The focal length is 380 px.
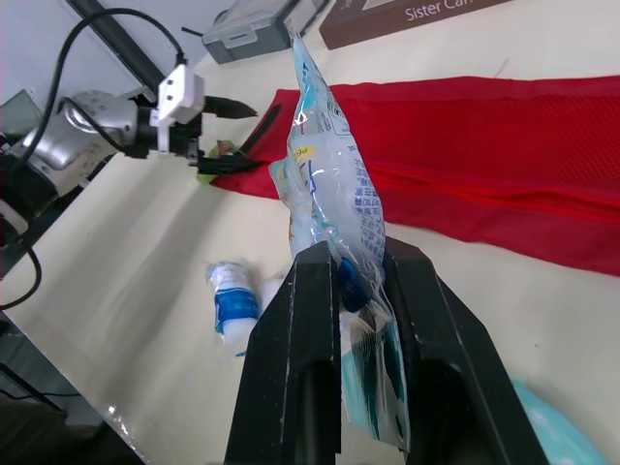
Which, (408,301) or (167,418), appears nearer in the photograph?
(408,301)

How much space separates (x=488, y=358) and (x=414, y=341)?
0.012 meters

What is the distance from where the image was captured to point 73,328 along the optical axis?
46.6cm

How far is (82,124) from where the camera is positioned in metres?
0.376

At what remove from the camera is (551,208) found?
0.823 feet

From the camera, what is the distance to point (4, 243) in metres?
0.347

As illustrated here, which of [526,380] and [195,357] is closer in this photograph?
[526,380]

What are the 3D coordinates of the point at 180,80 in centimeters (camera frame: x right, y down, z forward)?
(-13.1, -15.2, 37.3)

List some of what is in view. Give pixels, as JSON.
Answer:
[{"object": "clear plastic packet", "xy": [334, 183]}]

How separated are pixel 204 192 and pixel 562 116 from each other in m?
0.400

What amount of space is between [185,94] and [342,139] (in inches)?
12.57

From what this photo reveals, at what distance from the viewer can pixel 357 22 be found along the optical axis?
1.724ft

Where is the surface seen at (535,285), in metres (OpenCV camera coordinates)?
(0.140, 0.032, 0.234)

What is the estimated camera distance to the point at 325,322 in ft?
0.214

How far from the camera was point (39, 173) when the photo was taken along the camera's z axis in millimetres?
357

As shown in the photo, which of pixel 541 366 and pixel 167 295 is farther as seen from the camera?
pixel 167 295

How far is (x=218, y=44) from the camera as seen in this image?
719 millimetres

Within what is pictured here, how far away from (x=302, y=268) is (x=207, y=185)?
458 millimetres
